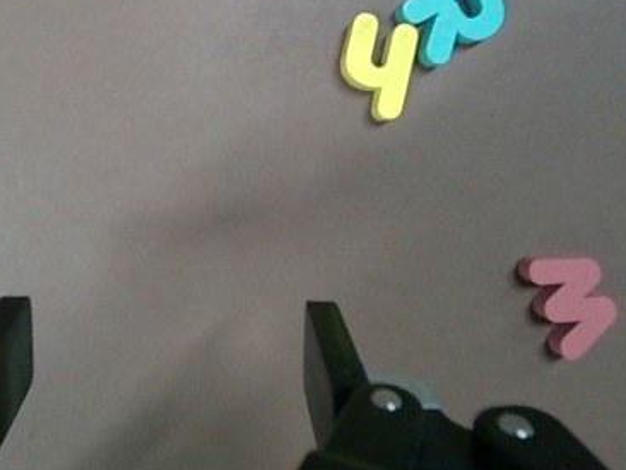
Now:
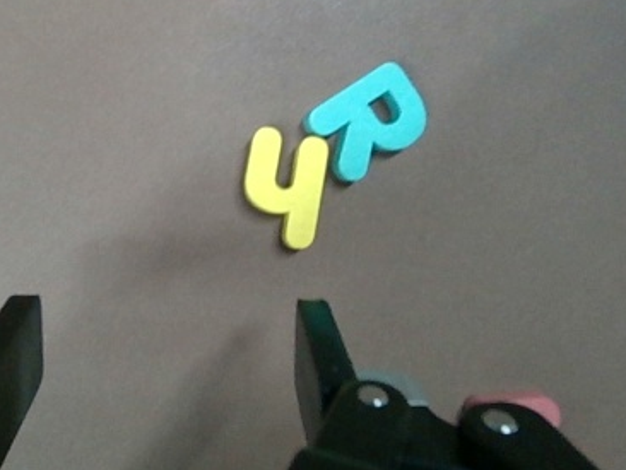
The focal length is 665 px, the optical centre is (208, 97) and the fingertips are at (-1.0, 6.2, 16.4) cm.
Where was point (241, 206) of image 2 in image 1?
[338, 81]
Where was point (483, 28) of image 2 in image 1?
out of view
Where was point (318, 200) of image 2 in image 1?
[407, 79]
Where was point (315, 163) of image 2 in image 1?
[406, 46]
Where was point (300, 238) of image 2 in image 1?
[389, 110]
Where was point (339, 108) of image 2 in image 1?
[429, 1]
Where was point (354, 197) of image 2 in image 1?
[436, 80]
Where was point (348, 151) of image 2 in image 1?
[434, 39]
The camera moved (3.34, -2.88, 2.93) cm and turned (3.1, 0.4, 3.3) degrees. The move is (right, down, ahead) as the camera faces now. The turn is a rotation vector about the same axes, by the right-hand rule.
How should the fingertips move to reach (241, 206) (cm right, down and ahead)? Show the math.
In image 1: (338, 81)
Lens distortion: small
Without the rotation = (338, 81) rotated by (-3.1, -0.4, -3.3) degrees = (333, 110)
Disparity in y = 110 - 206 = -96 px
Pixels from centre = 110 - 97 = 13 px
Depth = (focal length · move down - pixels from centre · move ahead) / disparity = (665 · (-2.88) - 13 · 2.93) / (-96) = (-1915.2 - 38.09) / (-96) = -1953.29 / (-96) = 20.3 cm
Right of the camera = (x - centre x) · depth / focal length = (241 - 208) · 20.3 / 665 = 1.0 cm
Down from the camera = (y - centre y) · depth / focal length = (206 - 97) · 20.3 / 665 = 3.3 cm
From the fingertips = (right, down, depth) - fingertips = (1.0, 3.3, 20.3) - (-1.0, 6.2, 16.4) = (2.0, -2.9, 3.9) cm
Between the fingers? no
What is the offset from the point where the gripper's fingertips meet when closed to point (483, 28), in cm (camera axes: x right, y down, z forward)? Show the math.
In image 1: out of view, so can't triangulate
Depth ≈ 21.5 cm
Right of the camera = (x - centre x) · depth / focal length = (483 - 208) · 21.5 / 665 = 8.9 cm
Down from the camera = (y - centre y) · depth / focal length = (28 - 97) · 21.5 / 665 = -2.2 cm
From the fingertips = (right, down, depth) - fingertips = (8.9, -2.2, 21.5) - (-1.0, 6.2, 16.4) = (9.9, -8.4, 5.1) cm
Between the fingers? no
